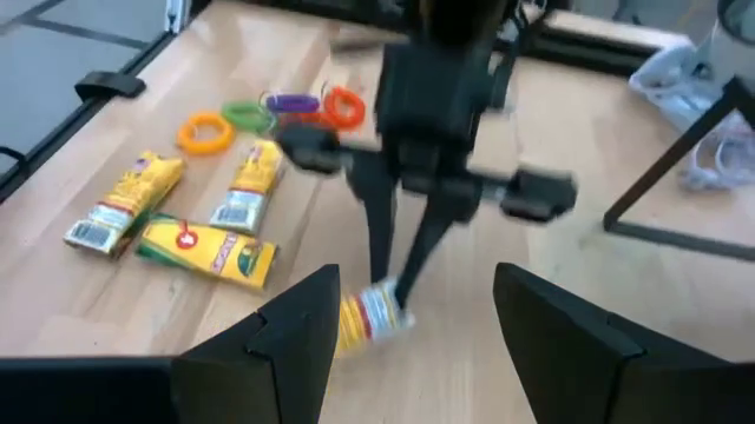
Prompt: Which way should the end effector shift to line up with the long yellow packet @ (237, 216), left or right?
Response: left

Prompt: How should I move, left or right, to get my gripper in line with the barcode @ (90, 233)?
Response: left

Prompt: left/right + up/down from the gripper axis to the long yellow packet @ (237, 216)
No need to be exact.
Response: 12 centimeters to the left, 5 centimeters down

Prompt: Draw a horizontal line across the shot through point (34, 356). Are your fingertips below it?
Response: no

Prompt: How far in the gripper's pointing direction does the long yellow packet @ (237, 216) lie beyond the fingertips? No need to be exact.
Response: around 17 centimeters

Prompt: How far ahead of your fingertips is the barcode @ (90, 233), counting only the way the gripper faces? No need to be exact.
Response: around 15 centimeters

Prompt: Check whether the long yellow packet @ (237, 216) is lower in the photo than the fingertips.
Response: no

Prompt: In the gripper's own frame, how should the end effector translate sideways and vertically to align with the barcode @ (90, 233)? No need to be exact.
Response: 21 centimeters to the left, 5 centimeters down

